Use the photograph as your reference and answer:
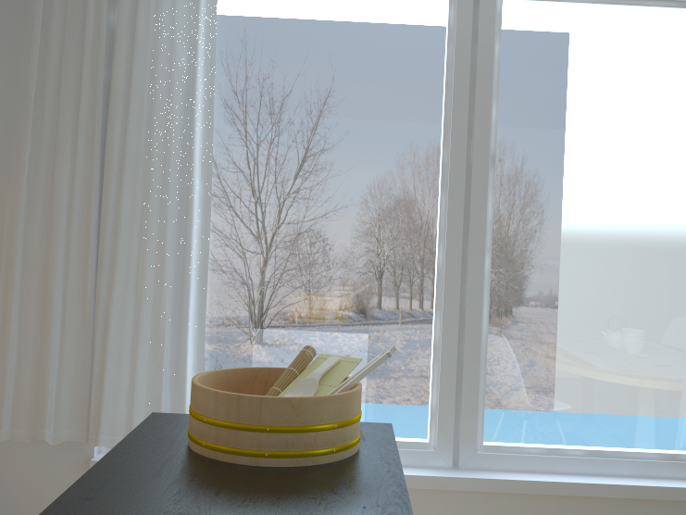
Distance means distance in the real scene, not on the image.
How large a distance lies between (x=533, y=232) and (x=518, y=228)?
61 mm

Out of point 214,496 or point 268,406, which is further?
point 268,406

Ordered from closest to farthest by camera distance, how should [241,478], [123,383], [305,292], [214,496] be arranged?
[214,496] < [241,478] < [123,383] < [305,292]

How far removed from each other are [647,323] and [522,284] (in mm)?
511

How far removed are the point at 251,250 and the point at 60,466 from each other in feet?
3.51

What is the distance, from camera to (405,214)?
3185mm

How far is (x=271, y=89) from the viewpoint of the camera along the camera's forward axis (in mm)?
3177

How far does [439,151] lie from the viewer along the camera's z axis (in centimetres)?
318

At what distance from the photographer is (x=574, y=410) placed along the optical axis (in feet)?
10.5

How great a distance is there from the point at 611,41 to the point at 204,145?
1636 millimetres

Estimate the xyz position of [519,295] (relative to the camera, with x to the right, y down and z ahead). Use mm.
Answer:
(689, 149, 3193)

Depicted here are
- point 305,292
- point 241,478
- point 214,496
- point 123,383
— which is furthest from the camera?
point 305,292

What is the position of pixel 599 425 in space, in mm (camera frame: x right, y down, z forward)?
(996, 651, 3202)

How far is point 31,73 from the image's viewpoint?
9.88ft

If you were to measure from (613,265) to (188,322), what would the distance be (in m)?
1.64

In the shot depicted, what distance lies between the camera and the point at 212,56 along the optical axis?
306cm

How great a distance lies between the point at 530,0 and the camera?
124 inches

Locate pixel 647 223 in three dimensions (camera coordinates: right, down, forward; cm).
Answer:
(119, -13, 318)

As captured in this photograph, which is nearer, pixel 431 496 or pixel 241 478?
pixel 241 478

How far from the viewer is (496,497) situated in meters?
3.12

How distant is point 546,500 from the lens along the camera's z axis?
10.2ft

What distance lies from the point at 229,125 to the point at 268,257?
53cm
